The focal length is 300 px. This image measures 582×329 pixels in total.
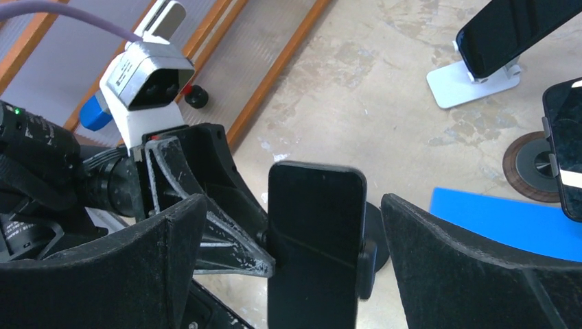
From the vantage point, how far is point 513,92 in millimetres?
414

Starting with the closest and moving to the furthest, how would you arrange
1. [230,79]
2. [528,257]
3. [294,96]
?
[528,257], [294,96], [230,79]

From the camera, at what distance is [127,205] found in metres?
0.227

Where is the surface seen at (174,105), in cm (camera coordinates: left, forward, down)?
(9.7, 23.5, -5.1)

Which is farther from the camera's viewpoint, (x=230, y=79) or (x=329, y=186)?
(x=230, y=79)

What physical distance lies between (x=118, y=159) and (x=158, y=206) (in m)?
0.059

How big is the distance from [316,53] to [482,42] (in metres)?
0.265

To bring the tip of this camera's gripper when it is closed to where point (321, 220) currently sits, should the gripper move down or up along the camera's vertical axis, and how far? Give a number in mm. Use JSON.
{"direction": "down", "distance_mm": 20}

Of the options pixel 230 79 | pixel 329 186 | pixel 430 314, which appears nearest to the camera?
pixel 430 314

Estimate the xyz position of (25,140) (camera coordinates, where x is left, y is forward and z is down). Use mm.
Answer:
(178, 193, -19)

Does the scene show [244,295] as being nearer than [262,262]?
No

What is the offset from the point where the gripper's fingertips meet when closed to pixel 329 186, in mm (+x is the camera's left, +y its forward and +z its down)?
(-24, 49, -4)

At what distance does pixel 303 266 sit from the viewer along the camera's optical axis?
0.707 feet

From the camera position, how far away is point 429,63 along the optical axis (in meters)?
0.464

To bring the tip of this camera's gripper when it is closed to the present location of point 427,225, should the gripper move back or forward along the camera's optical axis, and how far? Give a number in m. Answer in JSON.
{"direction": "back", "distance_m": 0.050}

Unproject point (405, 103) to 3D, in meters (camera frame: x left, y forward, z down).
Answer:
(-0.169, 0.460, -0.103)

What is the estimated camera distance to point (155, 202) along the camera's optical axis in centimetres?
20.3

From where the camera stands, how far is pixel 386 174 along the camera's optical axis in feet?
1.448

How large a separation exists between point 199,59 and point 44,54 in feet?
0.801

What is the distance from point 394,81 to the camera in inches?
18.67

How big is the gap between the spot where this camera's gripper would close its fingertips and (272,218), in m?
0.076

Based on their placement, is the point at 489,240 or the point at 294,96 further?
the point at 294,96

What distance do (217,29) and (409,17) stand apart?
0.367 meters

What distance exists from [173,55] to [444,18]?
1.487 ft

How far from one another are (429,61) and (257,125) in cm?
30.3

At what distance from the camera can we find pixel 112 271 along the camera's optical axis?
74 mm

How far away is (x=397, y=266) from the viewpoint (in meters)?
0.128
